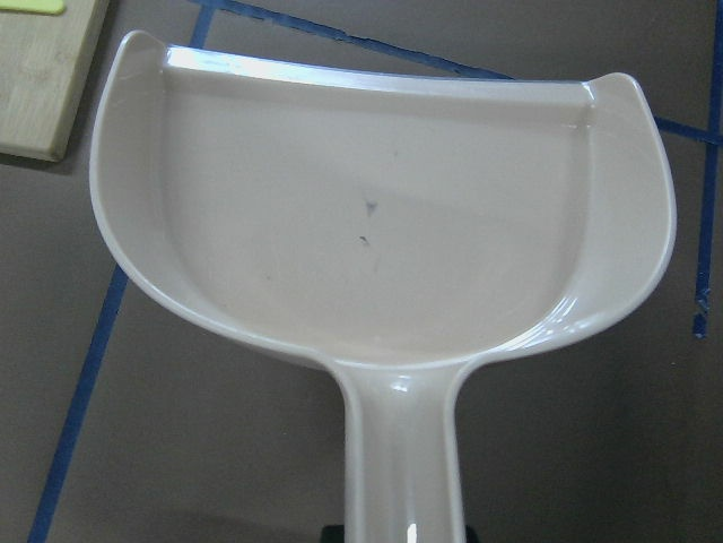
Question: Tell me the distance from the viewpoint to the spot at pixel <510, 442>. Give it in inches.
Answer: ~13.6 in

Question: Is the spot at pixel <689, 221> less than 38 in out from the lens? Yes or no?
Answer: yes

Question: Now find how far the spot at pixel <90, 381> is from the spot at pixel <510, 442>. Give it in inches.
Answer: ~10.6 in

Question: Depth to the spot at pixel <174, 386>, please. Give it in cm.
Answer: ~33.0 cm

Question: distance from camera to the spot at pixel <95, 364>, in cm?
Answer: ~32.7 cm

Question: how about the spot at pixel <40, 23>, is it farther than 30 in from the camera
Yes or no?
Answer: no

